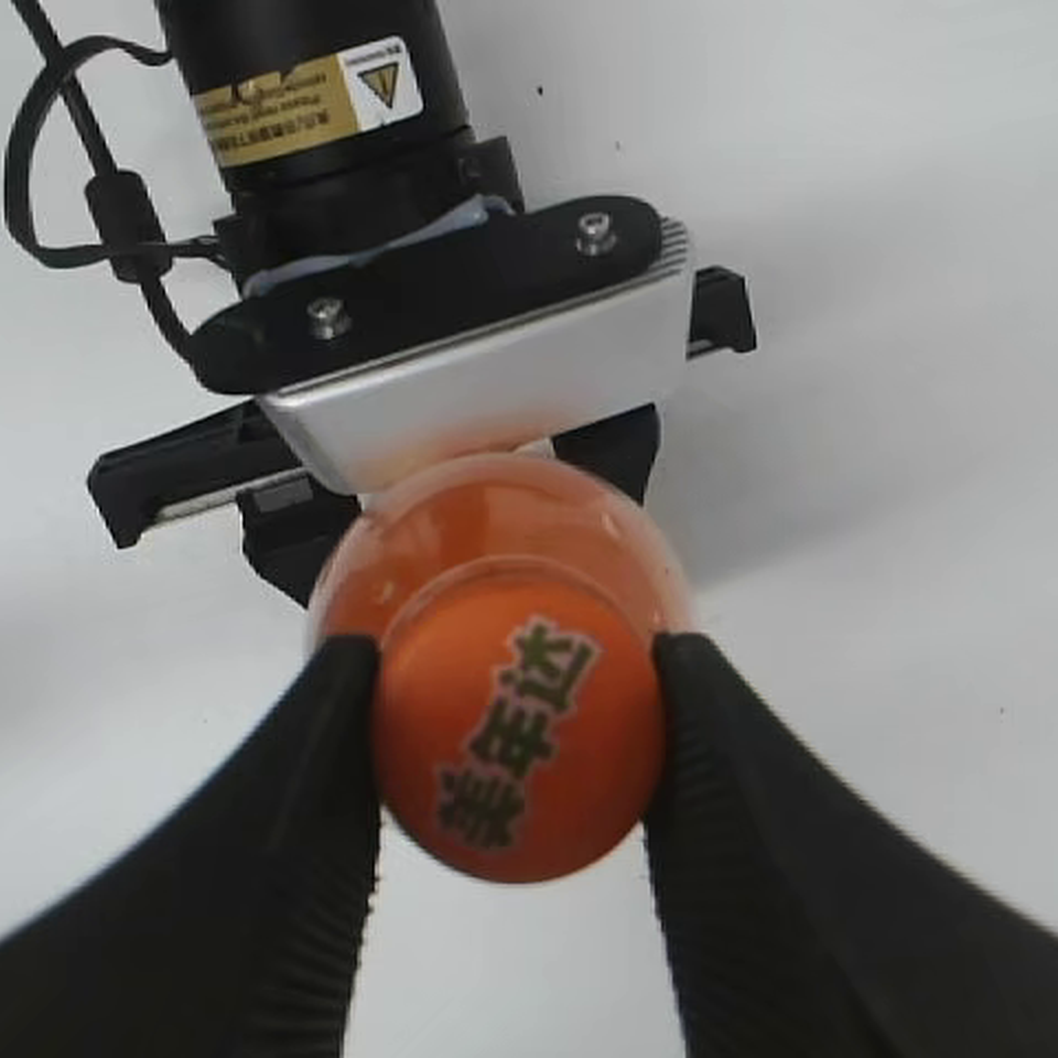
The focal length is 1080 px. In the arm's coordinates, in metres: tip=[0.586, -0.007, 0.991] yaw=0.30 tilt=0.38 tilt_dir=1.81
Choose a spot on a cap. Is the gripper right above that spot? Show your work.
Cap: at (521, 750)
Where the gripper would land: (519, 716)
Error right in the image: about -0.001 m
Error up in the image: about 0.001 m
Image right, in the arm's axes = (cos(yaw), sin(yaw)) = (cos(0.30), sin(0.30)) = (0.955, 0.296)
Image up, in the arm's axes = (-sin(yaw), cos(yaw)) = (-0.296, 0.955)
Move = error right * image right + error up * image up = -0.001 * (0.955, 0.296) + 0.001 * (-0.296, 0.955) = (-0.001, 0.001) m
New position = tip + move = (0.586, -0.007) + (-0.001, 0.001) = (0.585, -0.006) m
Distance to move = sqrt((-0.001)^2 + 0.001^2) = 0.001 m
Lined up (within 0.02 m)? 0.001 < 0.02, so yes
